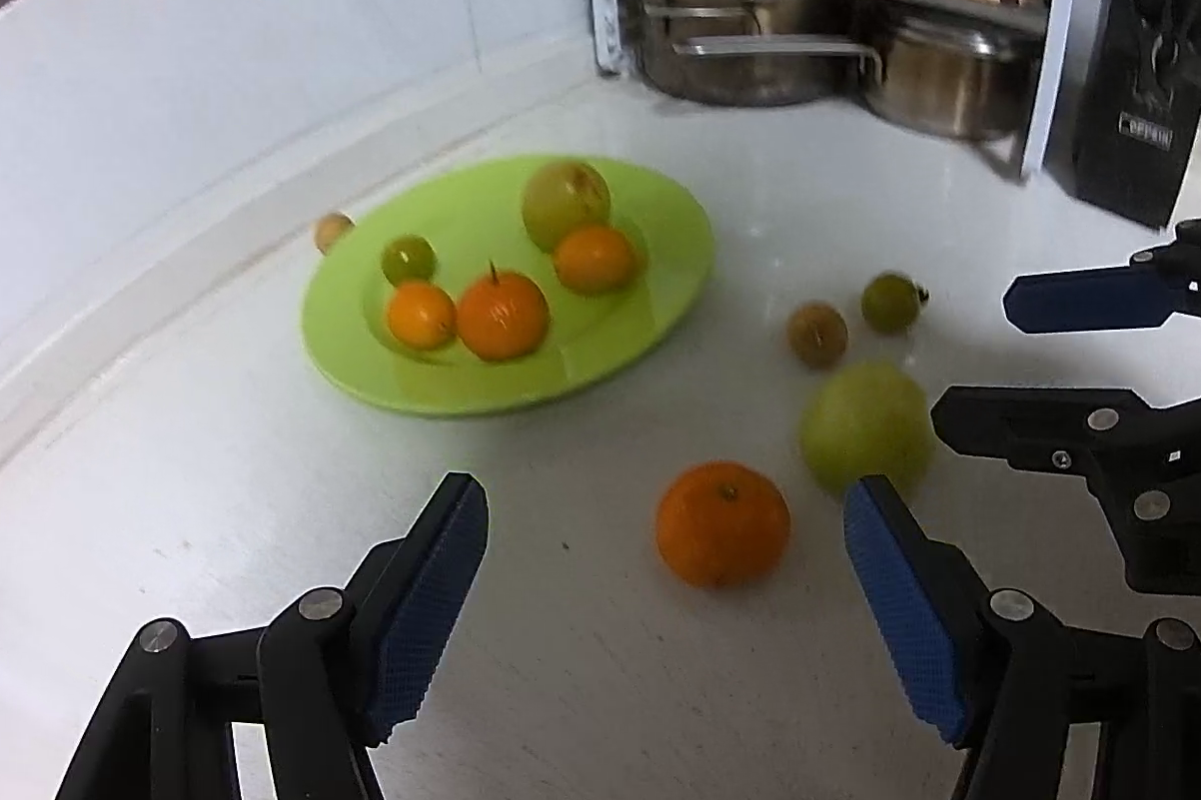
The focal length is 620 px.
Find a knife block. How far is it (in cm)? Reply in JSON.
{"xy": [1158, 86], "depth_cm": 28.8}
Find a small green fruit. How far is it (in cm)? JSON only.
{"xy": [890, 301], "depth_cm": 26.3}
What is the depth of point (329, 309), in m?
0.284
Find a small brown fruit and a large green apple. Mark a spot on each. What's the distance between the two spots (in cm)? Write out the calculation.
Small brown fruit: pixel (815, 333), depth ≈ 24.8 cm
Large green apple: pixel (863, 422), depth ≈ 18.9 cm
Offset across the image ≈ 2.8 cm
Depth offset = 24.8 - 18.9 = 5.9 cm
Total distance = √(offset across the image² + depth offset²) = √(2.8² + 5.9²) = 6.5 cm
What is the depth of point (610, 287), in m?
0.289
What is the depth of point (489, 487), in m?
0.221
